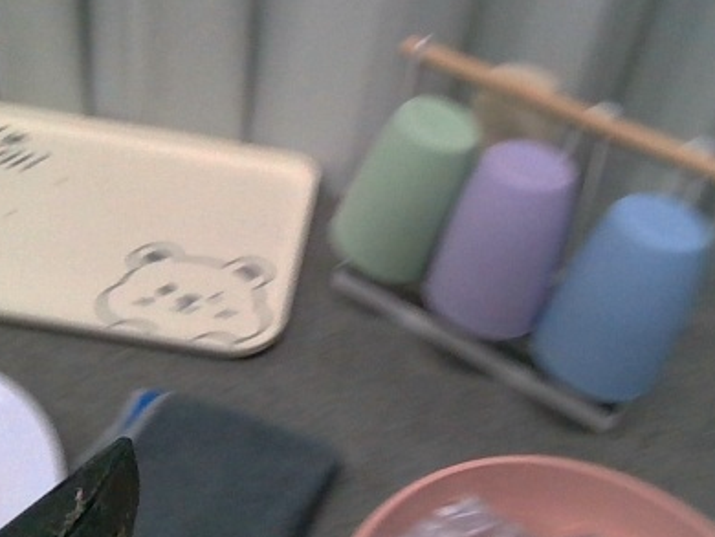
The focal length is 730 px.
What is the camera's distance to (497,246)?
425 millimetres

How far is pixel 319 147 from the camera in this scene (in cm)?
66.7

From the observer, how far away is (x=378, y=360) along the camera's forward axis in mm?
506

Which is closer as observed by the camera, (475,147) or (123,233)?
(475,147)

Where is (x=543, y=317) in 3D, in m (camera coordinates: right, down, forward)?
(0.115, 0.031, 0.451)

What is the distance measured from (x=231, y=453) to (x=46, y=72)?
424 millimetres

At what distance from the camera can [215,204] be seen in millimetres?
622

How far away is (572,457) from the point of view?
46.0 centimetres

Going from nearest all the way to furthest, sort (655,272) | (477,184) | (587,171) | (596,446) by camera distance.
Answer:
(655,272)
(477,184)
(596,446)
(587,171)

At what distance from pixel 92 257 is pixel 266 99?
8.56 inches

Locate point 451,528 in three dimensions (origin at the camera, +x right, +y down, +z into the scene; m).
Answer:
(0.040, 0.111, 0.307)

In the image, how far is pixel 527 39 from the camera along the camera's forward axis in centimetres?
59.4

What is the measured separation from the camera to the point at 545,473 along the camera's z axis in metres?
0.32

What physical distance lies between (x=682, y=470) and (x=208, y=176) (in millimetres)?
447

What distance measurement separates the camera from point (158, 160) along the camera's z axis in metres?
0.67

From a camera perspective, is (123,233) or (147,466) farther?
(123,233)

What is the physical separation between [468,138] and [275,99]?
0.26 metres

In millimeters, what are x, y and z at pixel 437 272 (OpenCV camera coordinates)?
(51, 3, 465)

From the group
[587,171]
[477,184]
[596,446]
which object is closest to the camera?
[477,184]

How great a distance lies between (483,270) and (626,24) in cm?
28.6

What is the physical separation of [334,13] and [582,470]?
0.41 m

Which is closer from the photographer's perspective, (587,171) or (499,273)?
(499,273)

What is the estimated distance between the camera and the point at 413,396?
18.94 inches
